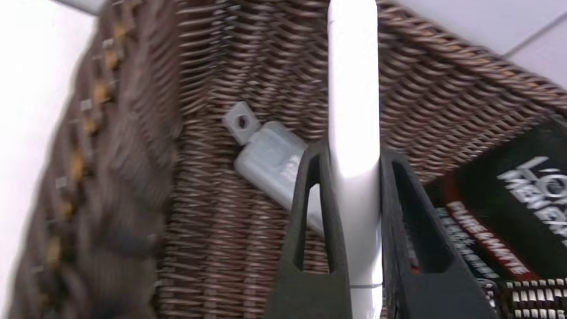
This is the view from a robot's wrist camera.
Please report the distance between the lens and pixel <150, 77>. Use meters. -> 0.151m, roughly.
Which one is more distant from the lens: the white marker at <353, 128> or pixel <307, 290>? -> the white marker at <353, 128>
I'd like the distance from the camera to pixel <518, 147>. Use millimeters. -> It's 124mm away.
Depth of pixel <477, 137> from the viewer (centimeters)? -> 25.9cm or so.
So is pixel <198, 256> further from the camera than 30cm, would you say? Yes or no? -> no
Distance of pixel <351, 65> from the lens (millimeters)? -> Around 162mm.
